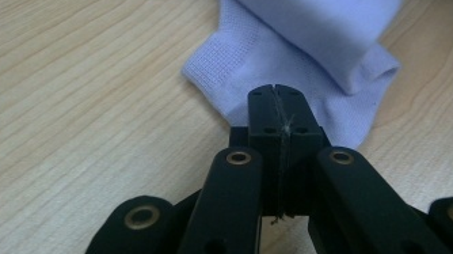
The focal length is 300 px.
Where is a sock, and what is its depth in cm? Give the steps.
Location: (246, 57)
Edges: (200, 48), (375, 109)
Size in the image = sqrt((375 - 200)**2 + (109 - 48)**2) = 185 px
Actual size ~ 6.7 cm
Distance = focal length * actual size / size in the image = 300 * 6.7 / 185 = 10.9 cm
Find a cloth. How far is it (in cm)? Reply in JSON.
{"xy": [286, 41], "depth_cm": 11.6}
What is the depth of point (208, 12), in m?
0.14
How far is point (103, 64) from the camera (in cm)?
12.6
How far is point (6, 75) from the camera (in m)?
0.12
